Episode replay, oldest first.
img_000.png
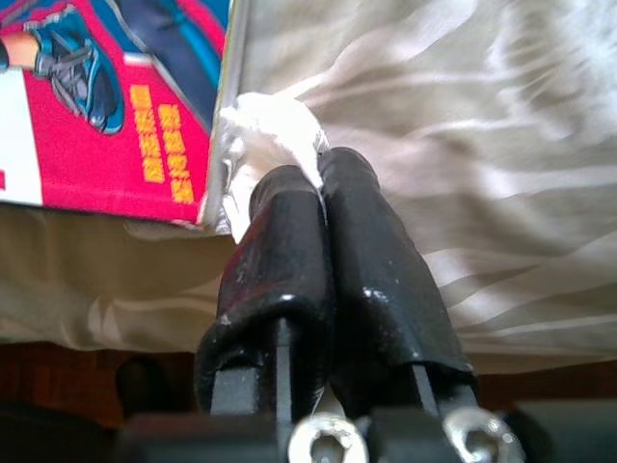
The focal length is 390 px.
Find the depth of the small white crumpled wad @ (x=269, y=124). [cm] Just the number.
11.1
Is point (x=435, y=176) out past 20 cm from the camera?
No.
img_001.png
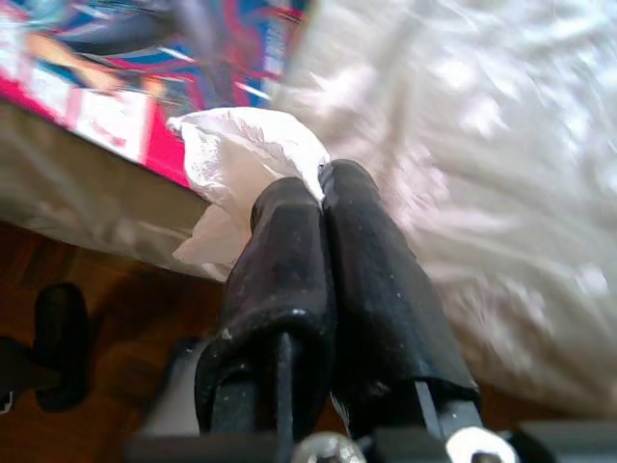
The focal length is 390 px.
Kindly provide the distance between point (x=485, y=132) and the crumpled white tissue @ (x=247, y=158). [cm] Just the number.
20.0
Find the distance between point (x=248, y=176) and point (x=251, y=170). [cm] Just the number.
0.2
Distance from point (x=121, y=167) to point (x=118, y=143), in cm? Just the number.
2.3
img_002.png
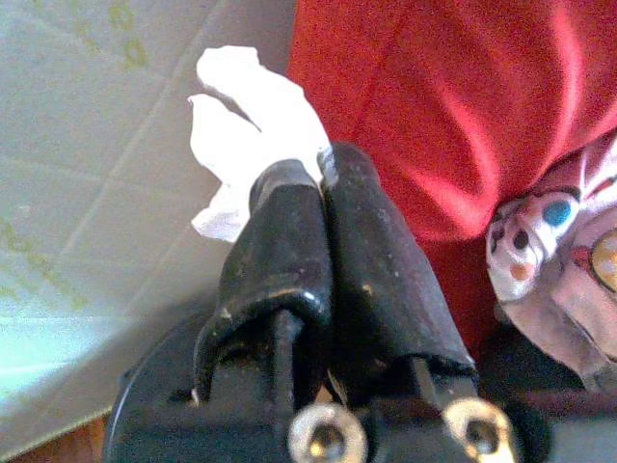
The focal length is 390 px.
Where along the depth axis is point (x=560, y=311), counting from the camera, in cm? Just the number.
40.7
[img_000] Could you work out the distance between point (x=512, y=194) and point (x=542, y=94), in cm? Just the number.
2.7
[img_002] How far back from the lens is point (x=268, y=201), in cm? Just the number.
6.6
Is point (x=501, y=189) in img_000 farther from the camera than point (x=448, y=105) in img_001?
No.
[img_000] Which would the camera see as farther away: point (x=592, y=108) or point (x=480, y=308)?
point (x=480, y=308)
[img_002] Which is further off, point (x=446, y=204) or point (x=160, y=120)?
point (x=160, y=120)
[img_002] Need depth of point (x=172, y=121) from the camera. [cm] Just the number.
30.5
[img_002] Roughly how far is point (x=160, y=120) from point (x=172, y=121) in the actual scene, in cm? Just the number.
0.9
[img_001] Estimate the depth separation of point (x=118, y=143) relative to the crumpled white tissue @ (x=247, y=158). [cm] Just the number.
11.5
